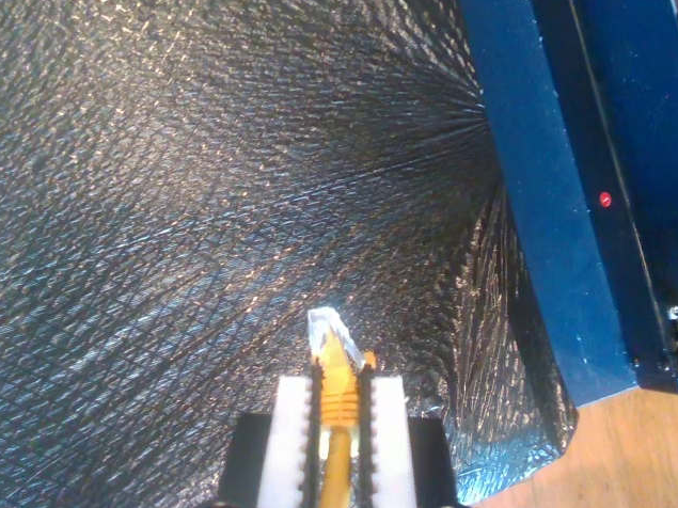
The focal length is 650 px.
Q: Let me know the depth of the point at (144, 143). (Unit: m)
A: Maybe 0.386 metres.
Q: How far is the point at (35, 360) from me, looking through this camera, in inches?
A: Roughly 14.2 inches from the viewpoint.
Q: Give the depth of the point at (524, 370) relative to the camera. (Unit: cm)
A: It's 42.3 centimetres away.
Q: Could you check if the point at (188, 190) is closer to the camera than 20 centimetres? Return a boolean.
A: False
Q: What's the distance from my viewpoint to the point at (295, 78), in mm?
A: It's about 412 millimetres away.
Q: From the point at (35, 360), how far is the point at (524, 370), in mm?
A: Roughly 294 millimetres.
